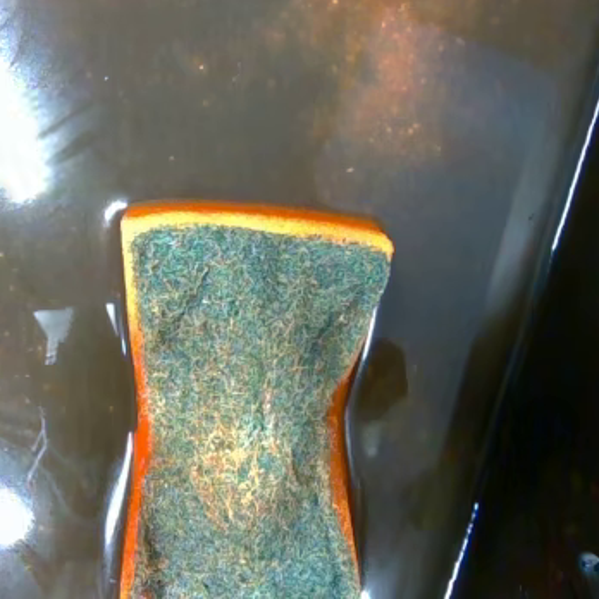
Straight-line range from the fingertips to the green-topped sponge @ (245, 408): 22 mm.
